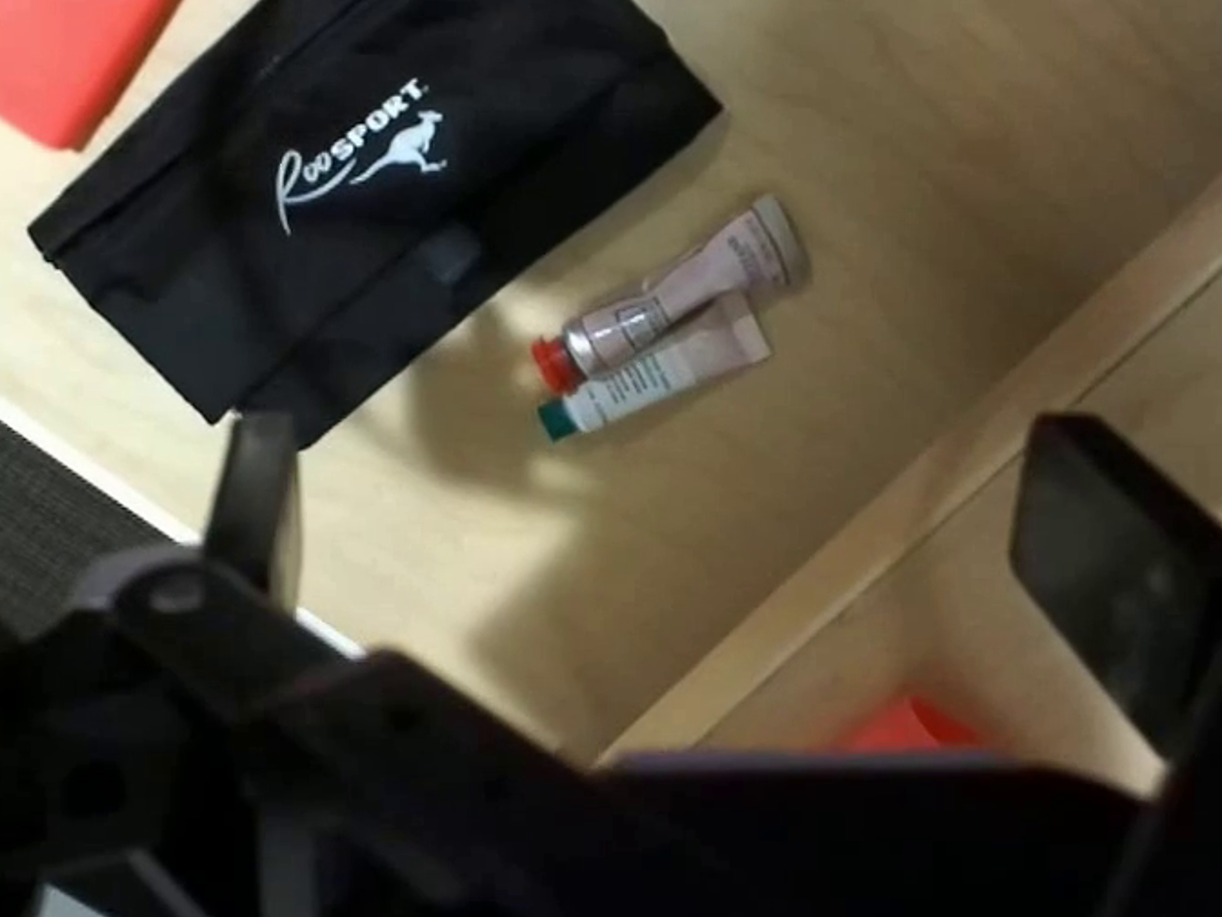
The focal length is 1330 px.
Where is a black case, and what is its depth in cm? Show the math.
Position in the image: (410, 206)
Opposite edges: (244, 17), (486, 299)
Apparent size = sqrt((486 - 244)**2 + (299 - 17)**2) = 372 px
True size ~ 10.4 cm
Distance from the camera = focal length * true size / apparent size = 1330 * 10.4 / 372 = 37.2 cm
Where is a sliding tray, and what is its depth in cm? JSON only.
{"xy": [937, 77], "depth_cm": 35.6}
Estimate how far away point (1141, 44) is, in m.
0.35
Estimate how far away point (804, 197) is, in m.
0.37
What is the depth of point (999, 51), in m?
0.35
